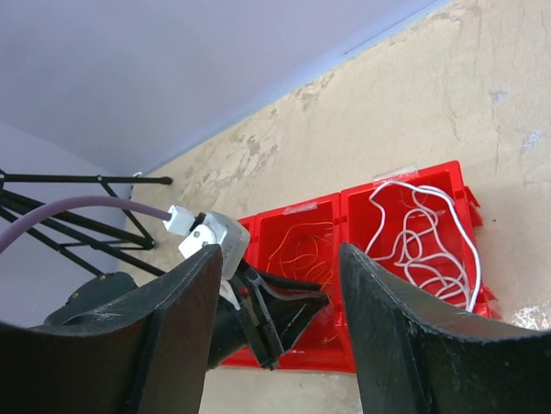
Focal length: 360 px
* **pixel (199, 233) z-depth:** 28.1 cm.
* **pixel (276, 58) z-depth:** 61.6 cm.
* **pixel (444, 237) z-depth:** 36.9 cm.
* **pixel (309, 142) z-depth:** 55.9 cm.
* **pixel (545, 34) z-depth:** 38.6 cm.
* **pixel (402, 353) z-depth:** 7.1 cm.
